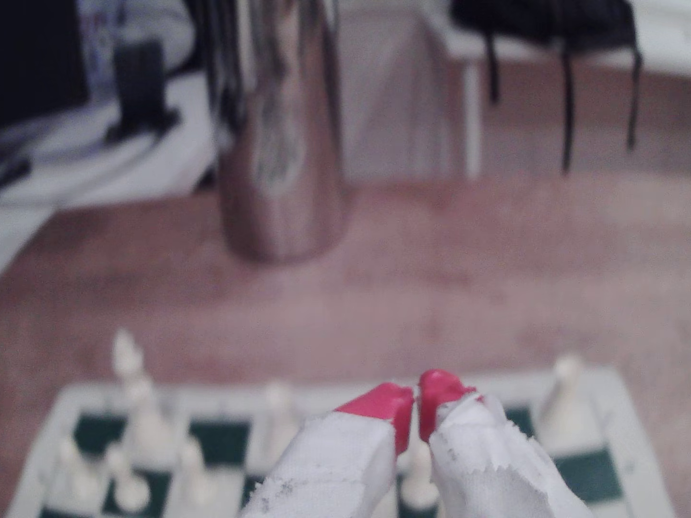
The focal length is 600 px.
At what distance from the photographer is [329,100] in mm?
393

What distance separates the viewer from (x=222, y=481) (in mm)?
254

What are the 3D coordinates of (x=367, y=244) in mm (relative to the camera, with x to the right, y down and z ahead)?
(16, -10, 425)

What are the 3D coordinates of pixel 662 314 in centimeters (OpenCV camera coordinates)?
(20.1, 3.4, 32.7)

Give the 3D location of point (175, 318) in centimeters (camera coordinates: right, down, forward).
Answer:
(-10.9, 3.8, 36.6)

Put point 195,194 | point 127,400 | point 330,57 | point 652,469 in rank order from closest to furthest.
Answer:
point 652,469 < point 127,400 < point 330,57 < point 195,194

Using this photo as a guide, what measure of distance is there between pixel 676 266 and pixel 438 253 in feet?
0.58

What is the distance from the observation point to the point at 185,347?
34.0cm

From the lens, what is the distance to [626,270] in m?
0.37

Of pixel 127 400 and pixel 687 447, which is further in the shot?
pixel 127 400

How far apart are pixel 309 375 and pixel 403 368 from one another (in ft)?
0.17

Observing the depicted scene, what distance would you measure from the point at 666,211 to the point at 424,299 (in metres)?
0.24

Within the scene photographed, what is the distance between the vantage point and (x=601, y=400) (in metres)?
0.27

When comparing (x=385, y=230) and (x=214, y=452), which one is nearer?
(x=214, y=452)

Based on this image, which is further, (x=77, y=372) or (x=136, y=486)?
(x=77, y=372)

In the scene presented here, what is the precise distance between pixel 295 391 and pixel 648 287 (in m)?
0.24

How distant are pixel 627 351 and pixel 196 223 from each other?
13.47 inches

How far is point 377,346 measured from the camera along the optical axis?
0.33m

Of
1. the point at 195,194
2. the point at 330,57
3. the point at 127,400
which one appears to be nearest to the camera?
the point at 127,400

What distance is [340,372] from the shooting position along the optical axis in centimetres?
31.4

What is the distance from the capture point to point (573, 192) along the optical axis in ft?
1.57

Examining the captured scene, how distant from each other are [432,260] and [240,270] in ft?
0.43

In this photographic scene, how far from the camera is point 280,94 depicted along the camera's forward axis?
14.60 inches
